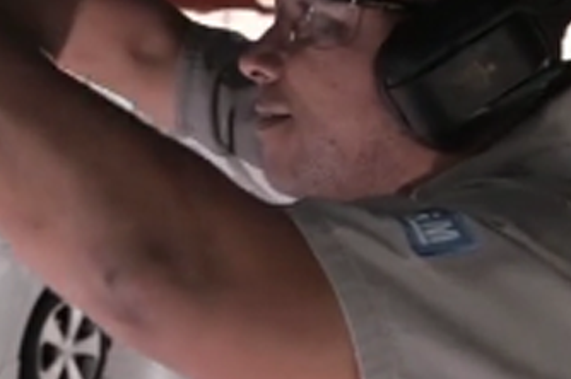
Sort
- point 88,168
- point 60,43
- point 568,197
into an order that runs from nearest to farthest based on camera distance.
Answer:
point 88,168
point 568,197
point 60,43

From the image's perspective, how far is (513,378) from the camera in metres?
0.93

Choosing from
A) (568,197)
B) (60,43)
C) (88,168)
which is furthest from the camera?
(60,43)

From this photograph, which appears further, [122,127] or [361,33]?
[361,33]

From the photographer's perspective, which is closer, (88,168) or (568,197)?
(88,168)

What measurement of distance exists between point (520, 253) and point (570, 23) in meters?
0.36

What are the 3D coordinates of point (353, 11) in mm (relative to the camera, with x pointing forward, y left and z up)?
(1158, -59, 158)

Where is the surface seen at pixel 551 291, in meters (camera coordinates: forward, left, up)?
(0.96, -0.19, -0.07)

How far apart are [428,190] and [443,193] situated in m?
0.04

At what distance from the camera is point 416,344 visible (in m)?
0.90

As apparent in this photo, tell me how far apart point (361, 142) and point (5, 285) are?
2.99 metres

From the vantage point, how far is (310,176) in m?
1.25

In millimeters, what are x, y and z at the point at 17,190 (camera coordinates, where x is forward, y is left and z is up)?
(848, 176, -1)

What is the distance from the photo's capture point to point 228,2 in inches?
158

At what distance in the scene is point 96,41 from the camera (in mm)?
1575

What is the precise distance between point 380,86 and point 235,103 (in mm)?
443

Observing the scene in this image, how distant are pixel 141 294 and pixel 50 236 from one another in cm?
7

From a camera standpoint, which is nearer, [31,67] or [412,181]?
[31,67]

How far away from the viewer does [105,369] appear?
519 cm

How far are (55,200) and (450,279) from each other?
0.93 ft

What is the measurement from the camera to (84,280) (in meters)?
0.84

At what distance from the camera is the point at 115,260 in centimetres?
84

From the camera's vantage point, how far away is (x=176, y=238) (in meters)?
0.85
